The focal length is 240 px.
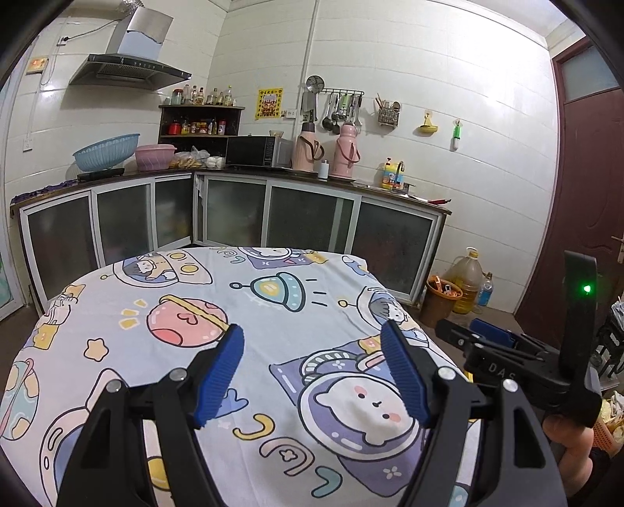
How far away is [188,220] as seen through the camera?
1756mm

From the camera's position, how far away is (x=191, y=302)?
1.451ft

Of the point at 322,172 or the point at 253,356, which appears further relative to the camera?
the point at 322,172

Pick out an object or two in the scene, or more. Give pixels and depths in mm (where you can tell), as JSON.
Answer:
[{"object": "cartoon-print cloth", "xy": [218, 312], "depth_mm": 430}, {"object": "dark red door", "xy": [585, 176]}]

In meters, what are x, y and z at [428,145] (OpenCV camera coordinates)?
(0.895, -0.920, 1.517)

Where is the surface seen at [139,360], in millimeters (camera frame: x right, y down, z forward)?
(-264, 145, 274)

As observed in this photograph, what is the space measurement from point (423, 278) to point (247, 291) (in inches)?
44.98

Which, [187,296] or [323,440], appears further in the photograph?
[187,296]

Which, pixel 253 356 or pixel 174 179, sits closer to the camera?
pixel 253 356

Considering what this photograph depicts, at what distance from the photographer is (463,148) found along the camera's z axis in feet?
4.673

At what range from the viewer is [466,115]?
1.312 m

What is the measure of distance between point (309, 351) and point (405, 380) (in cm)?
31.6

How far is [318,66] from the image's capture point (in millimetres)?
1525

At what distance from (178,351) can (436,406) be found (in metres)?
0.370

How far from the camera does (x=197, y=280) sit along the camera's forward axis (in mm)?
520

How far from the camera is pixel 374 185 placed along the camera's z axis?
1.765 metres

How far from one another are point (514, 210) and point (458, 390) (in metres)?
2.167

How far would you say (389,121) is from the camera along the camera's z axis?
1494 mm
